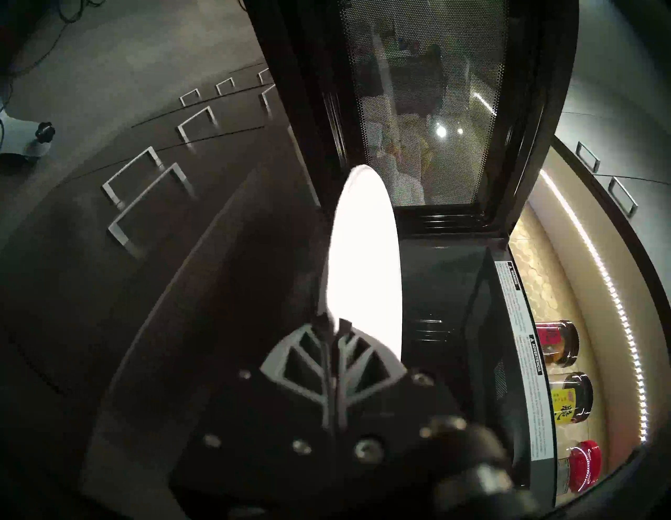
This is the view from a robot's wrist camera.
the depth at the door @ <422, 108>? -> 26.3 cm.
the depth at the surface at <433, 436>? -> 5.3 cm.
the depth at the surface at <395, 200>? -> 39.1 cm.
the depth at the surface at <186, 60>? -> 107.0 cm.
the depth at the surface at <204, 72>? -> 119.0 cm.
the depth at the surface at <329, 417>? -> 6.1 cm.
